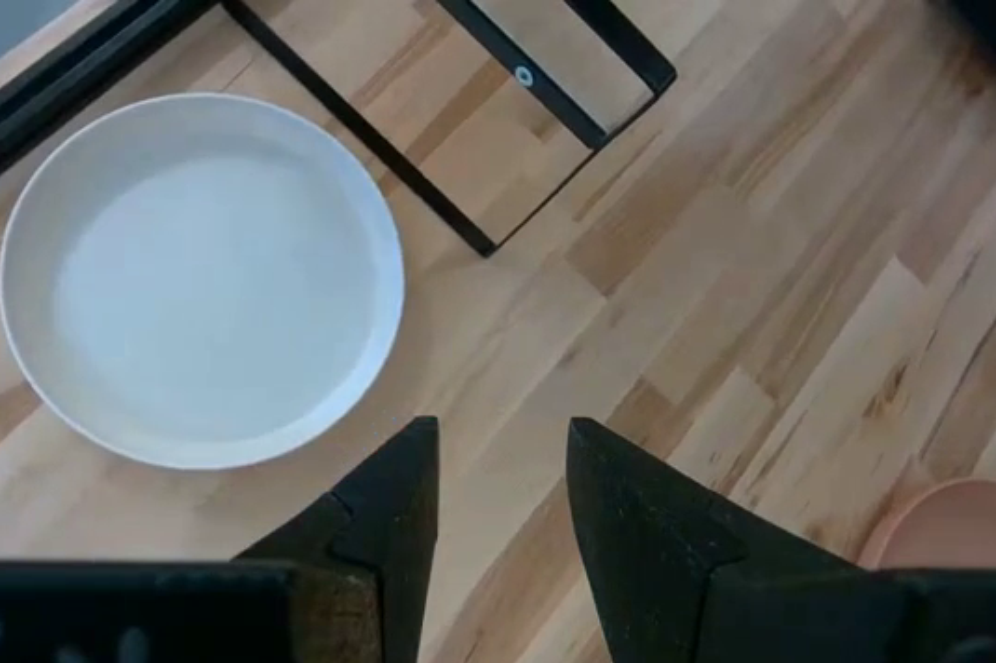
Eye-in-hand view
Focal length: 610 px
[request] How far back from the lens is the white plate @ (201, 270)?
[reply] 313 millimetres
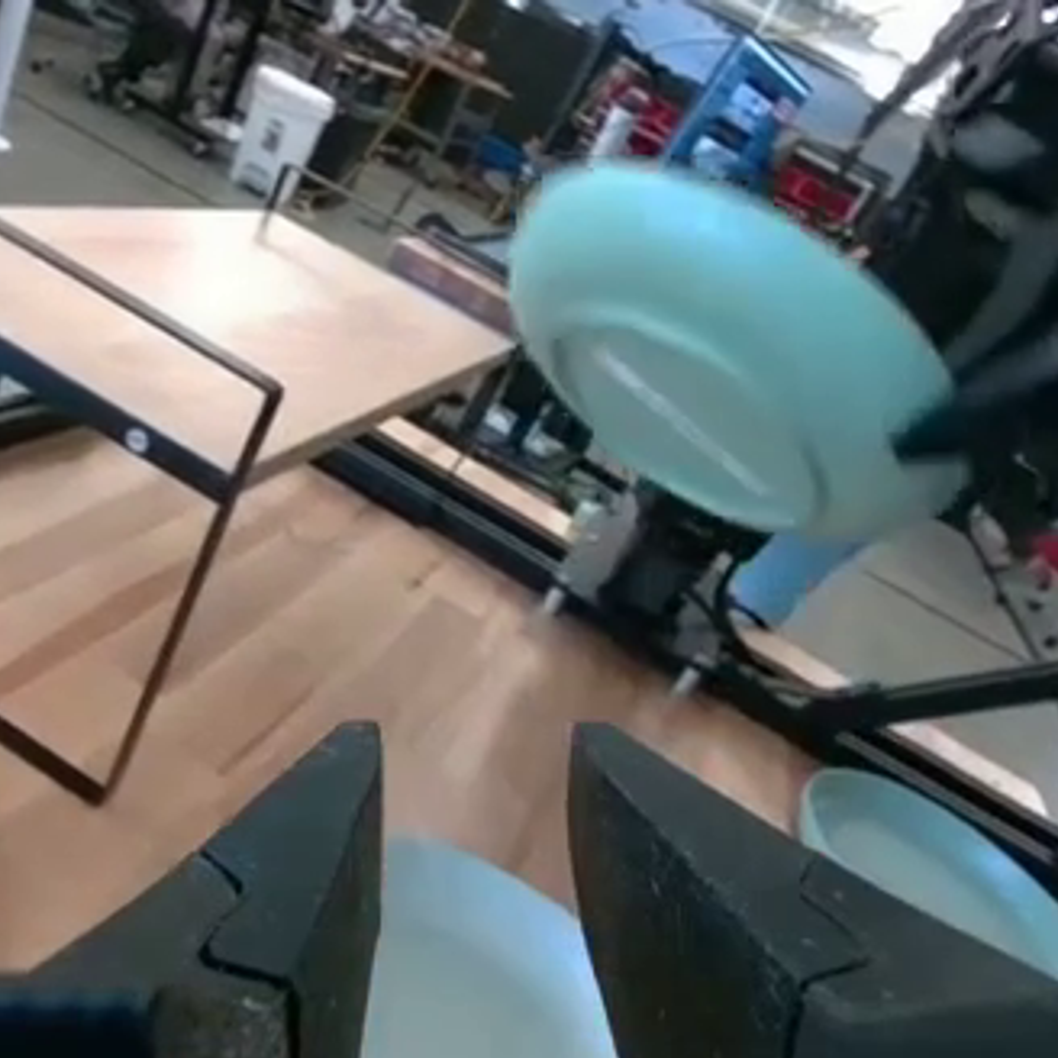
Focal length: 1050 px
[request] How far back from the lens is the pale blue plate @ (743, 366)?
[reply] 341 millimetres
